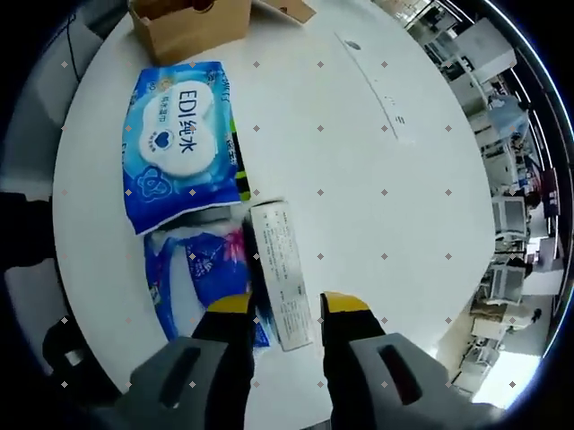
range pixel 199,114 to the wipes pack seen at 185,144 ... 35 millimeters
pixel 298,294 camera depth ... 127 millimeters
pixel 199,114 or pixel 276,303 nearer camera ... pixel 276,303
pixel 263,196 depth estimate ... 190 millimeters
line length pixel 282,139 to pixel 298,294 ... 161 millimeters
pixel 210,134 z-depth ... 147 millimeters
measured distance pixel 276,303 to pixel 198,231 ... 76 millimeters
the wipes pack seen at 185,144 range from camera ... 137 millimeters
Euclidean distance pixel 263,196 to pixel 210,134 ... 81 millimeters
